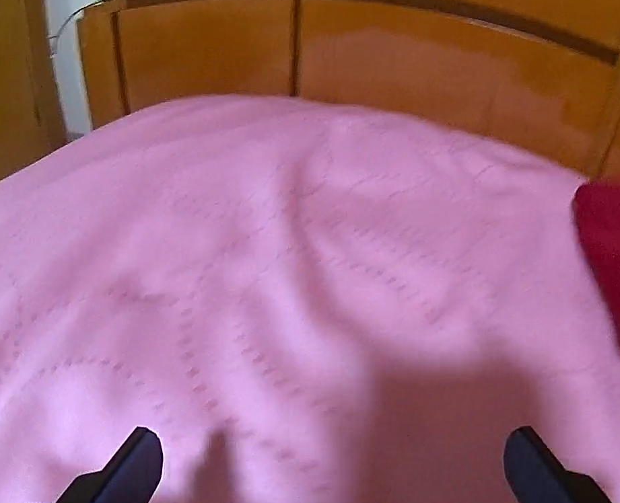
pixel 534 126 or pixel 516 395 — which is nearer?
pixel 516 395

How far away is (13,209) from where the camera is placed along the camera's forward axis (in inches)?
10.55

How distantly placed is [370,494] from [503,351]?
9.8cm

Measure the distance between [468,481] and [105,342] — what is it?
16.9 cm

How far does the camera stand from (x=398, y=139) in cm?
34.4

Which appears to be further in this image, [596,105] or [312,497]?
[596,105]

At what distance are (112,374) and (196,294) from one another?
5.9 centimetres

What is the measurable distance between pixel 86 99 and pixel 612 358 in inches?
36.98

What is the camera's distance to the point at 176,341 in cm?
17.6

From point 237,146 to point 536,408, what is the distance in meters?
0.277

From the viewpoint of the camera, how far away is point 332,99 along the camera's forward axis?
0.504m

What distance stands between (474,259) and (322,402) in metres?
0.132

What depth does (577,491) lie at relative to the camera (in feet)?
0.209

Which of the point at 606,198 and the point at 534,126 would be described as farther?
the point at 534,126

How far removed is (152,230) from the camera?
0.243 metres

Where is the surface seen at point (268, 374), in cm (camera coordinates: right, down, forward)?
(-1.7, 5.0, 16.4)

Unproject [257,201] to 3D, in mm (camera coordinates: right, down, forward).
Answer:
(-33, -32, 263)

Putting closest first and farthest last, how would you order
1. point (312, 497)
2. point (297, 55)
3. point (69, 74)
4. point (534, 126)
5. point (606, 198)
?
point (312, 497)
point (606, 198)
point (534, 126)
point (297, 55)
point (69, 74)

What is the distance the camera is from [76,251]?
8.93 inches

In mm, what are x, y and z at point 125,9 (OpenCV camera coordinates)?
(-315, -429, 572)

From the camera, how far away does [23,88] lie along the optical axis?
131.2 cm

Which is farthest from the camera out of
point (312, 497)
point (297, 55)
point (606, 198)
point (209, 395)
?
point (297, 55)

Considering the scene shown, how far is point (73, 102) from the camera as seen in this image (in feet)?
4.779
